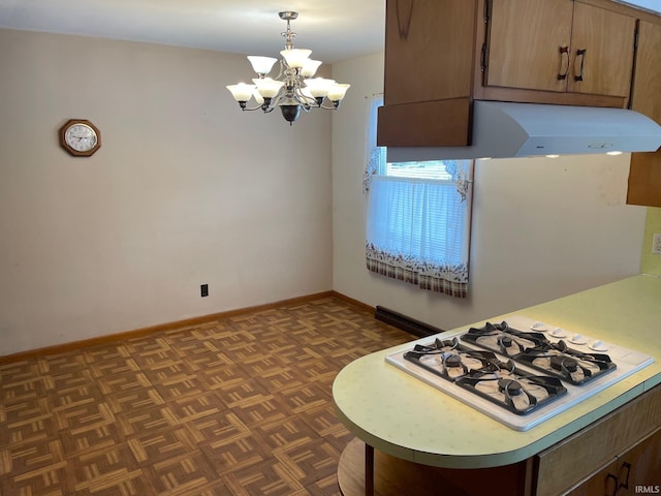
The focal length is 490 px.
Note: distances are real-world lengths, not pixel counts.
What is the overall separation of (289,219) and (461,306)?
1955 mm

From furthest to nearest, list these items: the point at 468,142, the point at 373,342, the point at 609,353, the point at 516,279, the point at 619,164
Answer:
the point at 373,342 > the point at 516,279 > the point at 619,164 > the point at 609,353 > the point at 468,142

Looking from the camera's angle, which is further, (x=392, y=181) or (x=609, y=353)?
(x=392, y=181)

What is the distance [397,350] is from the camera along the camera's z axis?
1780 millimetres

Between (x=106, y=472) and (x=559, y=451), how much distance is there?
2171mm

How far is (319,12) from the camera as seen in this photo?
3.00 meters

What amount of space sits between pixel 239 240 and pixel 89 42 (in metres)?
2.01

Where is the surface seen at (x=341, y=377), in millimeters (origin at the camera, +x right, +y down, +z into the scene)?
(35, 422, 1602)

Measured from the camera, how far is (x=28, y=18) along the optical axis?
10.4ft

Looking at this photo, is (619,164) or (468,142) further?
(619,164)

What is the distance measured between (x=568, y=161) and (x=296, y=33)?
80.8 inches

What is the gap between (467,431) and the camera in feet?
4.26

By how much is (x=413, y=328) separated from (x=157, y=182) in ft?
8.28

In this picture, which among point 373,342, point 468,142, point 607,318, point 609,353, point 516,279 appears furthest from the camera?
point 373,342

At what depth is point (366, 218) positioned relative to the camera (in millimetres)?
4758

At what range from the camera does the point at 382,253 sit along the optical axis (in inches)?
177

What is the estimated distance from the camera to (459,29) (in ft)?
4.67

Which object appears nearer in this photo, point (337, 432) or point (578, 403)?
point (578, 403)

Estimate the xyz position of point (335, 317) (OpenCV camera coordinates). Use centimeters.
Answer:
(4, 67, 475)

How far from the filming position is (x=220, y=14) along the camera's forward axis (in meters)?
3.07

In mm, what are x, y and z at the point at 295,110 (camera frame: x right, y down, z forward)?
(-202, -804, 2867)

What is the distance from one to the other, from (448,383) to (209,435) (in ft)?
5.83

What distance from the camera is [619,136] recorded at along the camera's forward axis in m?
1.58
